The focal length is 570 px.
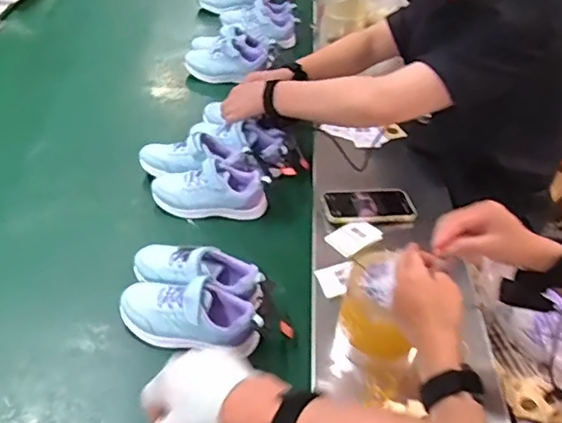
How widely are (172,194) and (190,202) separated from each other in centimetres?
3.1

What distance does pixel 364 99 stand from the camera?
2.783ft

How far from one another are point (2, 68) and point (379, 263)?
93.7 centimetres

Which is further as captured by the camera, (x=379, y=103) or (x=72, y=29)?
(x=72, y=29)

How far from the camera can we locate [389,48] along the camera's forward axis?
108.0 cm

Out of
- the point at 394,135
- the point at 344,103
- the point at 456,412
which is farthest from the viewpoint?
the point at 394,135

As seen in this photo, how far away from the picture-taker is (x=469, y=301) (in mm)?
794

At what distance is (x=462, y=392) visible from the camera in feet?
1.647

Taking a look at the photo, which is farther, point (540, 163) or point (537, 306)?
point (540, 163)

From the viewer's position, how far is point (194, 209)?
2.901ft

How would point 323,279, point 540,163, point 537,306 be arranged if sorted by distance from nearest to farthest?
point 537,306
point 323,279
point 540,163

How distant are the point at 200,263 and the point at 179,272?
0.030 metres

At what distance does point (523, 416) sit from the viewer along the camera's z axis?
0.770 meters

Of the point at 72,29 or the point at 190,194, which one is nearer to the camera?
the point at 190,194

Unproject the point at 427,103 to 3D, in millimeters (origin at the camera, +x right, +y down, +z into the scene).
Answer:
(211, -155, 817)

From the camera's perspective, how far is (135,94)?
136.3 cm

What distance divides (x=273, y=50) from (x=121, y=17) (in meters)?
0.594

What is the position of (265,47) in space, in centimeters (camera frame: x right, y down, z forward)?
(-3.3, -34.5, 119.1)

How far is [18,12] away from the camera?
1.321 metres

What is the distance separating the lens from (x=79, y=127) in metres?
1.182

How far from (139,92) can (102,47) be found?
0.185m

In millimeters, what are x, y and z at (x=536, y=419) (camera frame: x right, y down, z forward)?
(347, 282, 769)

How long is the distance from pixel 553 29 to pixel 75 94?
96.8cm
